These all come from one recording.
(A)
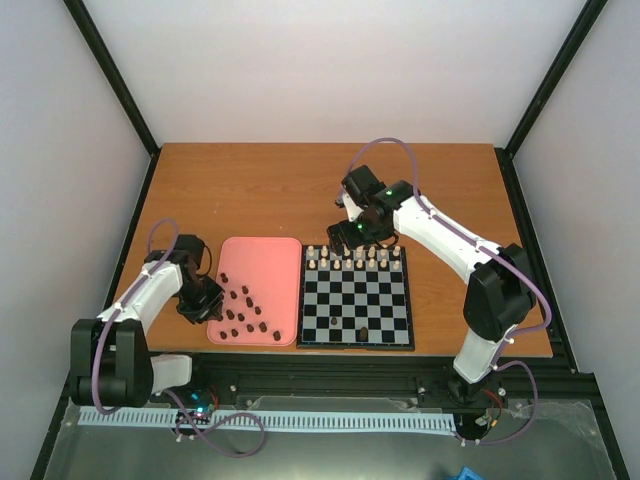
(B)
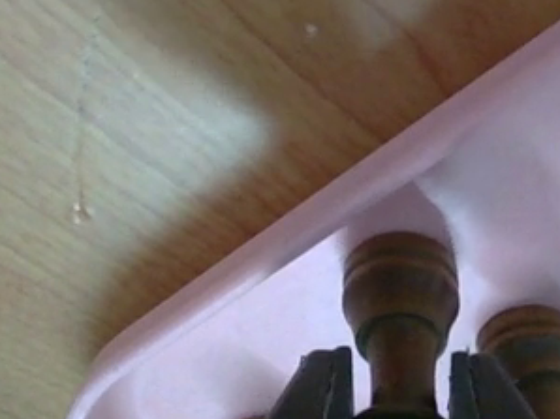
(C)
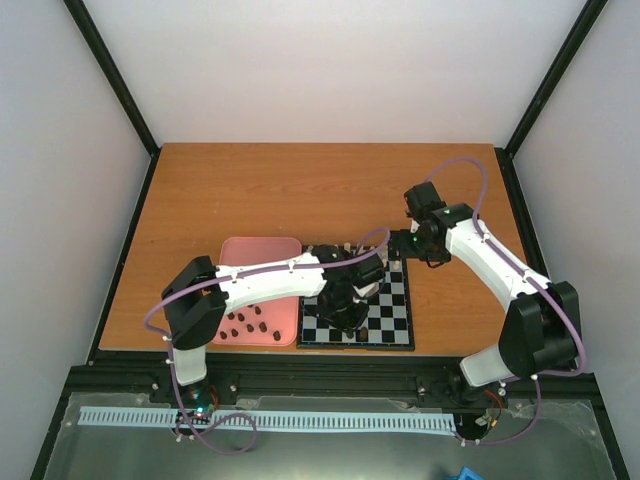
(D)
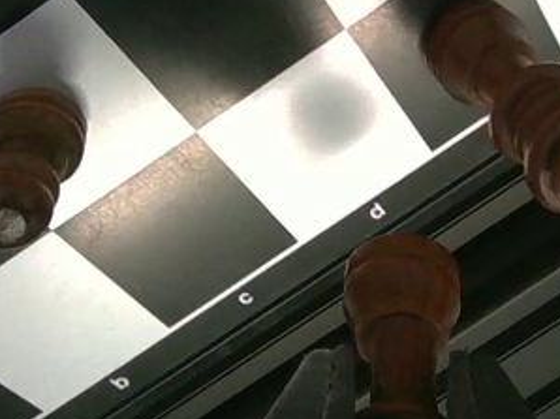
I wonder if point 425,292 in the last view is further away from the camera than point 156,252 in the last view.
No.
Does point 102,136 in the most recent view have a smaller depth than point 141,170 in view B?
No.
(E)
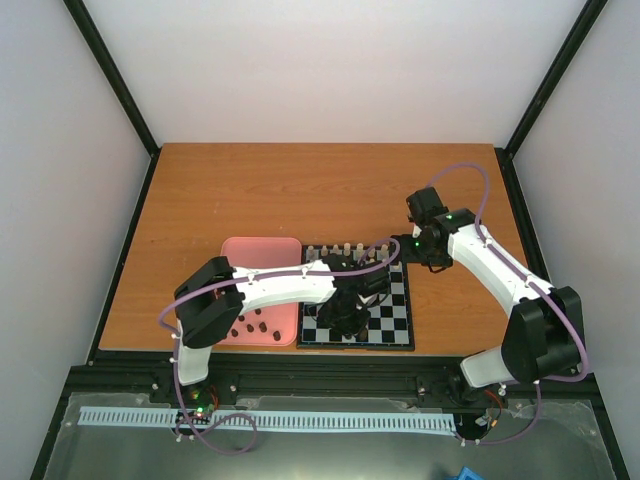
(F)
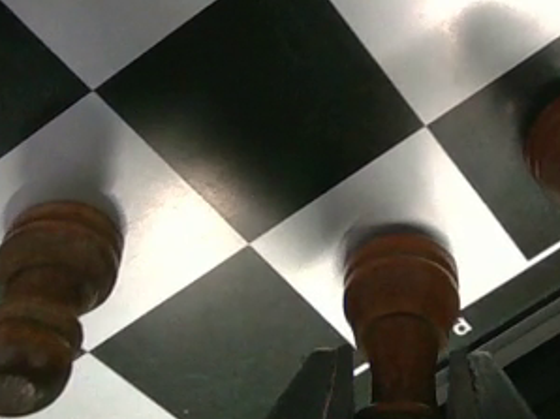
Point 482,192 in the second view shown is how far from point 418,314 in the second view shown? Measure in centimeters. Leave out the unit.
2.0
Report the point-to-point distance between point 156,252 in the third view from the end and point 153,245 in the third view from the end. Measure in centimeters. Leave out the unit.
0.2
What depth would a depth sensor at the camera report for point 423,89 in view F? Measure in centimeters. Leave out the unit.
9.9
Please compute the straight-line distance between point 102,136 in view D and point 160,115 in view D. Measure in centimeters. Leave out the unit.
1.0
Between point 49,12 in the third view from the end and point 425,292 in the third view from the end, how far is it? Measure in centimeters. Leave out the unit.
7.1
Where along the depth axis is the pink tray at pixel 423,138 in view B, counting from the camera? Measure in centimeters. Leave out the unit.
8.8
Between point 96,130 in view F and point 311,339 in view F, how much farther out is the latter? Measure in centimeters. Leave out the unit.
2.2
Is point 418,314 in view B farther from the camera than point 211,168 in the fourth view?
No.
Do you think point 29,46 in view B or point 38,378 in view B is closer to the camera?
point 29,46 in view B
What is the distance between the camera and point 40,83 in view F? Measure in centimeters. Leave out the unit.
9.7
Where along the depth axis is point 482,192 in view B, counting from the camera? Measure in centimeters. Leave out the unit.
10.4
